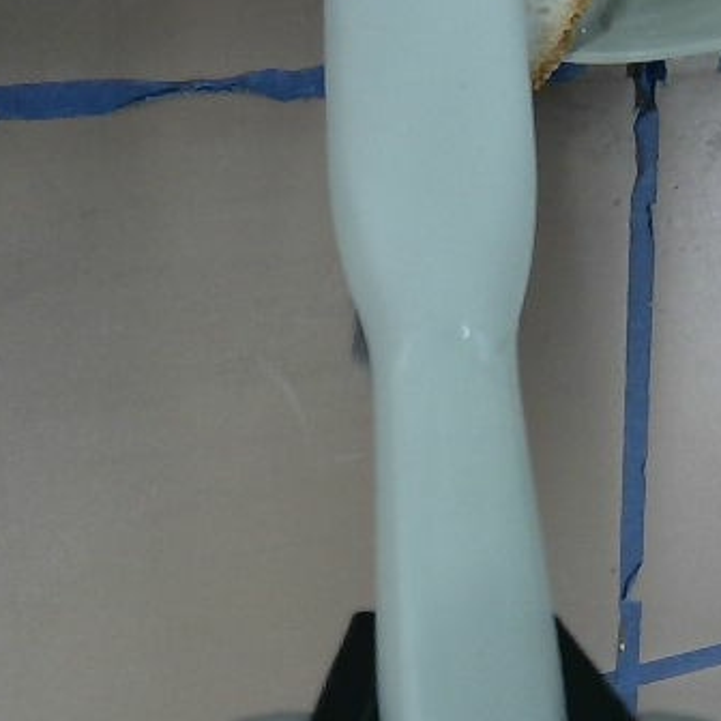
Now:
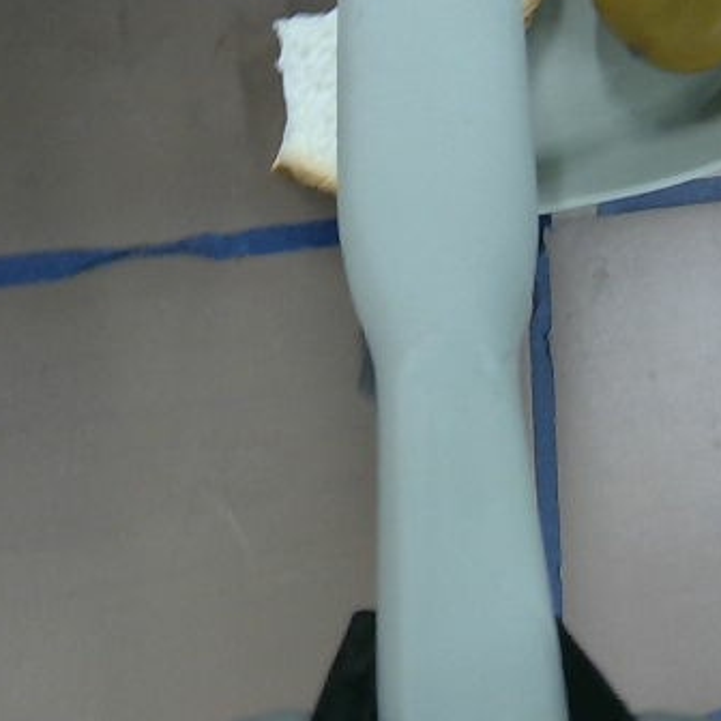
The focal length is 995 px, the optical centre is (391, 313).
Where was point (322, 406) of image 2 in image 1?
hidden
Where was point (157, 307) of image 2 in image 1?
[211, 152]
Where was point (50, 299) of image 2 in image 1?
[90, 135]
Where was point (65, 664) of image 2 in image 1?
[105, 536]
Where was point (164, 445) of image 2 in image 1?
[215, 307]
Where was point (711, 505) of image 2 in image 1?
out of view
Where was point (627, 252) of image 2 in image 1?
out of view
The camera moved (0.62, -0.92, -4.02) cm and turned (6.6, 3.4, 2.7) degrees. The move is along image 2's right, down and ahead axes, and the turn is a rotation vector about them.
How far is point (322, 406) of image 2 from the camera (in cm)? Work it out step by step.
Match in image 1: hidden, so can't triangulate
Estimated depth ≈ 36.3 cm
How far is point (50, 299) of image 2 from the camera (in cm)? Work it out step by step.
Match in image 1: (90, 135)
Lens distortion: small
With the camera's turn undone = (90, 135) rotated by (-6.6, -3.4, -2.7) degrees = (23, 265)
Disparity in y = 265 − 299 = -34 px
Pixels from centre = 265 − 313 = -48 px
Depth = (focal length × move down − pixels from centre × move ahead) ÷ disparity = (995 × (-0.92) − (-48) × (-4.02)) ÷ (-34) = (-915.4 − 192.96) ÷ (-34) = -1108.36 ÷ (-34) = 32.6 cm
